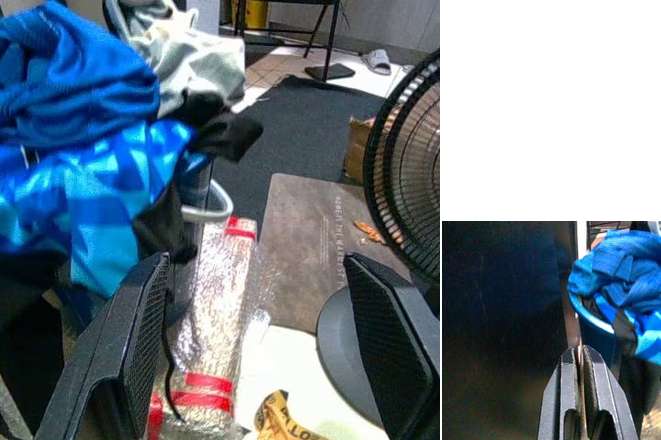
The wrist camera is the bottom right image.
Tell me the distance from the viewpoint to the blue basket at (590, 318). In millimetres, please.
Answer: 333
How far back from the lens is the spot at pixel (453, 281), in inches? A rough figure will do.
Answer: 5
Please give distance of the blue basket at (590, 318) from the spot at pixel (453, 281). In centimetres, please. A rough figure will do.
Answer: 24
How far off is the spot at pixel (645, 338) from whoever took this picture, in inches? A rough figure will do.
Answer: 11
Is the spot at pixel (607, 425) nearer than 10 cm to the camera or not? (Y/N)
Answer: Y.
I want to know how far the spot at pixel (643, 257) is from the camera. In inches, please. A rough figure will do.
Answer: 13
